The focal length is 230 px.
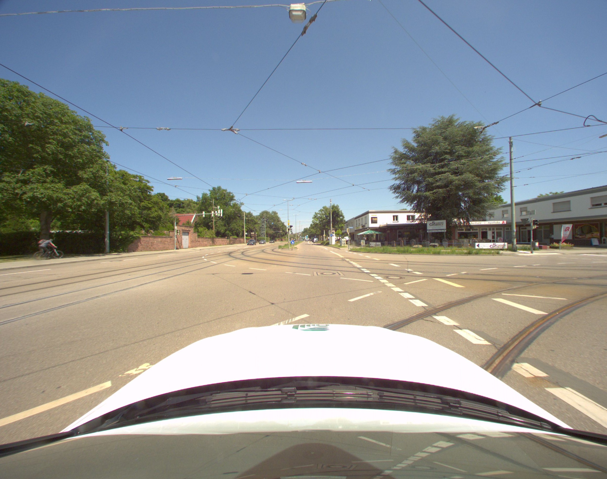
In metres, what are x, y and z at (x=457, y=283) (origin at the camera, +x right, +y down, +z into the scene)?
(4.85, 1.45, 7.35)

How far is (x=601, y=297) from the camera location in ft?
18.1

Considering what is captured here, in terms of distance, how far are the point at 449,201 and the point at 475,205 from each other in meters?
2.79

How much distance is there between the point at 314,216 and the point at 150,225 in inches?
1777

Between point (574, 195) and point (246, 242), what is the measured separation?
7518 cm

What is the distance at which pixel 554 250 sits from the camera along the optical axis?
76.2ft

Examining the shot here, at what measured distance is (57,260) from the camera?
1680 centimetres

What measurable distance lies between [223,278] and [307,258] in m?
9.49

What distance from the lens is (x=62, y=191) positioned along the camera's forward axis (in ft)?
61.0

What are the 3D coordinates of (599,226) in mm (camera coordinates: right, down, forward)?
(35856, -1407, 27886)

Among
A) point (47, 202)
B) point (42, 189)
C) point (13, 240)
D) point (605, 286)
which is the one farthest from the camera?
point (13, 240)

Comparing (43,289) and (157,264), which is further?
(157,264)

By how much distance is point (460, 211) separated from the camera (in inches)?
1182

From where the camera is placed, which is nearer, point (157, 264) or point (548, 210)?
point (157, 264)

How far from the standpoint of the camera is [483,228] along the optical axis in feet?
129

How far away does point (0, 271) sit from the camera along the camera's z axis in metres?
11.4

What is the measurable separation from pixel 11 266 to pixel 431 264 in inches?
981

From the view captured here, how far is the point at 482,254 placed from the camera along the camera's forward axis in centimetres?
2125

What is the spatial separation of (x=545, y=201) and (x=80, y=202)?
54.5 meters

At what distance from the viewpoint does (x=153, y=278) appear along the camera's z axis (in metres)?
8.90

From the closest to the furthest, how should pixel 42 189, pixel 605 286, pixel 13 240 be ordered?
1. pixel 605 286
2. pixel 42 189
3. pixel 13 240

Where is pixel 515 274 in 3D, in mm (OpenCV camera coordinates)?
(8369, 1450, 9148)

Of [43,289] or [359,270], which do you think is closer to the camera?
[43,289]
